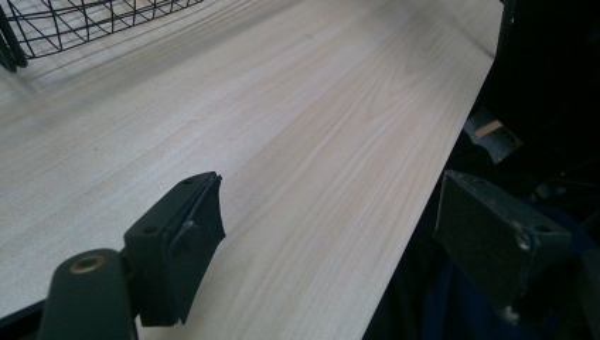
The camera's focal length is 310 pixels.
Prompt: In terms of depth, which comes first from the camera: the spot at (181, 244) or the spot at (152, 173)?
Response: That's the spot at (181, 244).

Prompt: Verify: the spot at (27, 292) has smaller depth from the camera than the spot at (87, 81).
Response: Yep

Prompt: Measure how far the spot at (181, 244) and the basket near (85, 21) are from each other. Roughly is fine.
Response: My estimate is 0.17 meters.

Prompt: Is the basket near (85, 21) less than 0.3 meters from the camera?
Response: Yep

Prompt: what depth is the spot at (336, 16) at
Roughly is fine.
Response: Approximately 0.27 meters.

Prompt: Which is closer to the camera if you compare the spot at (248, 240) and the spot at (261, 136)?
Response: The spot at (248, 240) is nearer.

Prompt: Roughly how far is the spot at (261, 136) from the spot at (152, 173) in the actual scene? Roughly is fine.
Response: The distance is about 0.06 meters.

